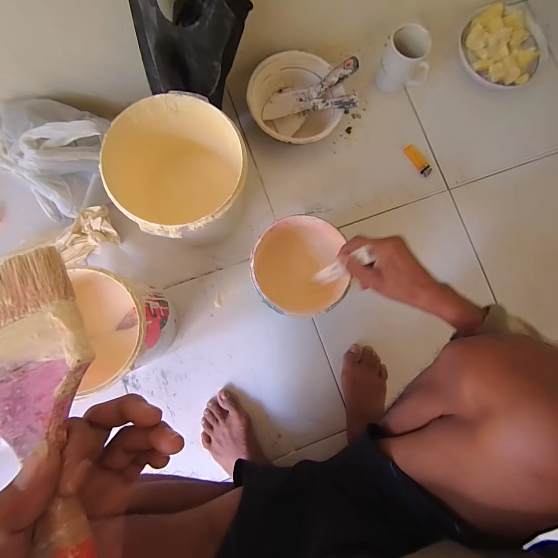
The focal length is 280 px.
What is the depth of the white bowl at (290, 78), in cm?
60.5
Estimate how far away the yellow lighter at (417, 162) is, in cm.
63.9
